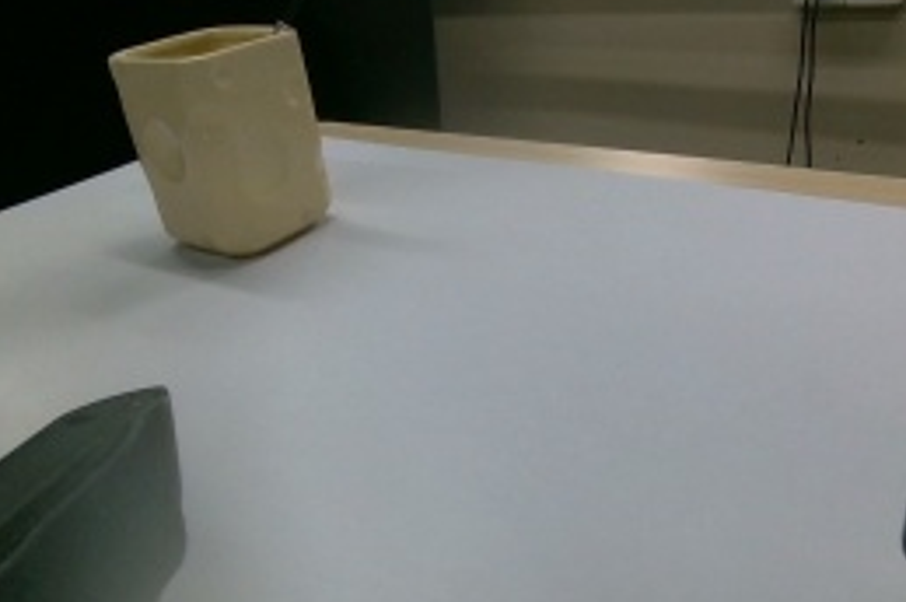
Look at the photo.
[request] Give me the width of the beige cup, please.
[reply] The span of the beige cup from edge to edge is 95 millimeters.
[request] Depth of the beige cup from the viewer?
[reply] From the lens, the beige cup is about 374 millimeters away.
